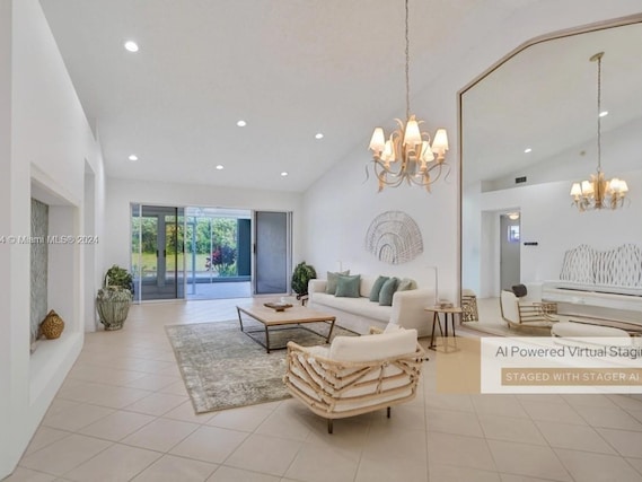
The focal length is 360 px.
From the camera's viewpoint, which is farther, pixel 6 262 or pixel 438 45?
pixel 438 45

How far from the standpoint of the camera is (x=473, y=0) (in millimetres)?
3949

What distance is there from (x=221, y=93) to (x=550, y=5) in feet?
13.5

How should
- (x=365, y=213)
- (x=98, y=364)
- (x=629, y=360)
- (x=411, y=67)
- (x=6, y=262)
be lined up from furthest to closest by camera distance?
(x=365, y=213) > (x=411, y=67) > (x=98, y=364) > (x=629, y=360) > (x=6, y=262)

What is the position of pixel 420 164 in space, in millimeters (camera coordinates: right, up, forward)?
(1088, 842, 4010)

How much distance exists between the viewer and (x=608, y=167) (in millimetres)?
3573

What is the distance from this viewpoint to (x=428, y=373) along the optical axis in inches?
154

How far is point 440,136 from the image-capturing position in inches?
155

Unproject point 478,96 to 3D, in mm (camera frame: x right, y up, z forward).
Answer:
(2083, 1906, 4835)

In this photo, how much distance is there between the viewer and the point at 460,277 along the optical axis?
4.98 m

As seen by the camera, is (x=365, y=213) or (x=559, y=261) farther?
(x=365, y=213)

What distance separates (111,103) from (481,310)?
232 inches

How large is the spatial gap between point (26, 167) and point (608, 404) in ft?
16.0

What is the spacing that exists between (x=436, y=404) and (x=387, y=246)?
3.53m

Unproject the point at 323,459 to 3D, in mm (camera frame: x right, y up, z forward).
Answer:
(14, -1376, 2290)

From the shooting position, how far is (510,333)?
441cm

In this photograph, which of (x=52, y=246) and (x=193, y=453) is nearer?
(x=193, y=453)

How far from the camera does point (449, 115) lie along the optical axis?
5186 mm

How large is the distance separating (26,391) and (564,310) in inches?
191

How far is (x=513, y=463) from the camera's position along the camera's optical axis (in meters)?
2.28

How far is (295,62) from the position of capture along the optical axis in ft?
15.6

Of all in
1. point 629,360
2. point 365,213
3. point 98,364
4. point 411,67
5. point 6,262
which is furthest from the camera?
point 365,213

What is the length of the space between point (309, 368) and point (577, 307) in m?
3.02
